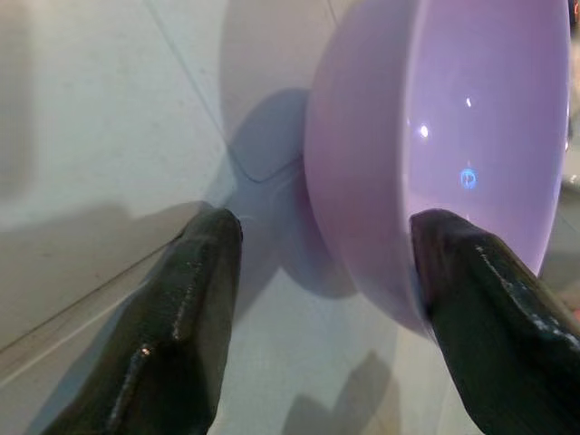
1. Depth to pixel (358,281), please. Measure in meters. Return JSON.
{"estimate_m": 0.104}
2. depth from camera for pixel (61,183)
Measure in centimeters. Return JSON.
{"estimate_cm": 7.4}
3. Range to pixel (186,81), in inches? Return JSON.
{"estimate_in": 3.9}
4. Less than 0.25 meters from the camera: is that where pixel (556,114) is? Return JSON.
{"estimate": true}
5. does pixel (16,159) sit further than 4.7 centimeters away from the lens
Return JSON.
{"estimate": true}
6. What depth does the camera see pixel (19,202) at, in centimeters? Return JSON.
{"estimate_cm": 6.9}
